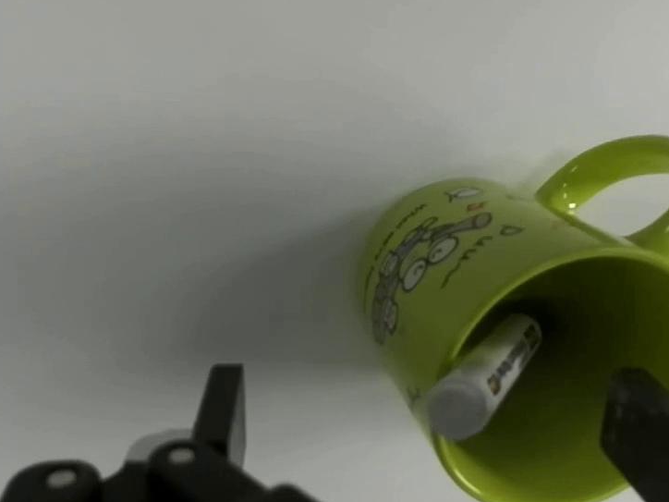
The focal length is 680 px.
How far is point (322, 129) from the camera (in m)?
0.240
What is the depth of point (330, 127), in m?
0.240
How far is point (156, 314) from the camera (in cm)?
25.7
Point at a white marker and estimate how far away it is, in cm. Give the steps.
Location: (465, 397)
Endpoints: (465, 357), (505, 396)
Span in pixels = sqrt((505 - 465)^2 + (396 - 357)^2) = 56 px
Real span: about 1.4 cm
Distance = focal length * real span / span in pixels = 680 * 1.4 / 56 = 17.0 cm
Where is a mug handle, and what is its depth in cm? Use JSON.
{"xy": [641, 155], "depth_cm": 21.8}
